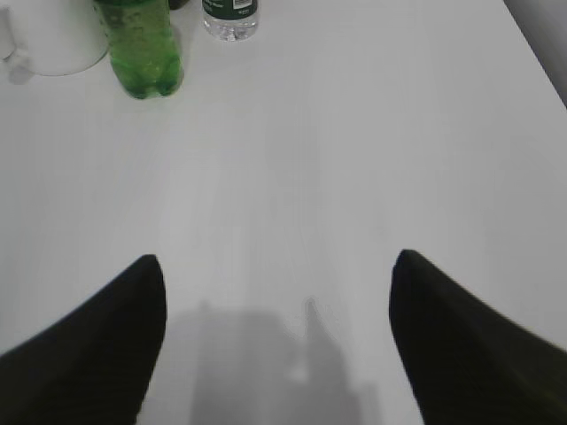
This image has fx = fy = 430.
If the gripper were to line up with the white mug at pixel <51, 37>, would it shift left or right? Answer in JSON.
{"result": "left"}
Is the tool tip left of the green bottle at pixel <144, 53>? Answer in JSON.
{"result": false}
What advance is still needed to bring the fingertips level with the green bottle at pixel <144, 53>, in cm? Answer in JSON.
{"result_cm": 27.3}
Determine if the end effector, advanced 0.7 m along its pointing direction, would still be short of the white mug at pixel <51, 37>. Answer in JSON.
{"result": false}
